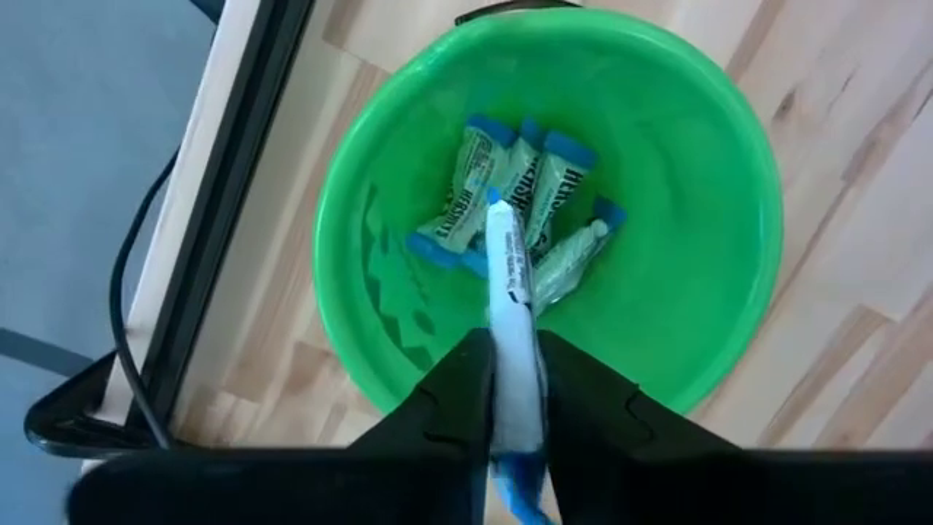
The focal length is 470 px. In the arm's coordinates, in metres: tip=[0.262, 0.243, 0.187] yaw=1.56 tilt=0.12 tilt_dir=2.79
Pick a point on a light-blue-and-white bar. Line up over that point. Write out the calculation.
Light-blue-and-white bar: pixel (508, 305)
Where the gripper would land: (514, 349)
Error right in the picture ~ -0.002 m
Error up in the picture ~ 0.012 m
Picture right, in the arm's axes = (cos(yaw), sin(yaw)) = (cos(1.56), sin(1.56)) = (0.011, 1.000)
Picture up, in the arm's axes = (-sin(yaw), cos(yaw)) = (-1.000, 0.011)
Move = error right * picture right + error up * picture up = -0.002 * (0.011, 1.000) + 0.012 * (-1.000, 0.011) = (-0.012, -0.002) m
Goal = tip + move = (0.262, 0.243) + (-0.012, -0.002) = (0.250, 0.241) m
Length of the move = sqrt((-0.012)**2 + (-0.002)**2) = 0.012 m
Lined up before moving (within 0.02 m)? 0.012 < 0.02, so yes
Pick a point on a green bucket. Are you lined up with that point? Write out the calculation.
Green bucket: pixel (561, 219)
Where the gripper would land: (514, 349)
Error right in the picture ~ 0.050 m
Error up in the picture ~ 0.005 m
Picture right, in the arm's axes = (cos(yaw), sin(yaw)) = (cos(1.56), sin(1.56)) = (0.011, 1.000)
Picture up, in the arm's axes = (-sin(yaw), cos(yaw)) = (-1.000, 0.011)
Move = error right * picture right + error up * picture up = 0.050 * (0.011, 1.000) + 0.005 * (-1.000, 0.011) = (-0.004, 0.050) m
Goal = tip + move = (0.262, 0.243) + (-0.004, 0.050) = (0.258, 0.293) m
Length of the move = sqrt((-0.004)**2 + 0.050**2) = 0.050 m
Lined up (within 0.02 m)? 0.050 >= 0.02, so no
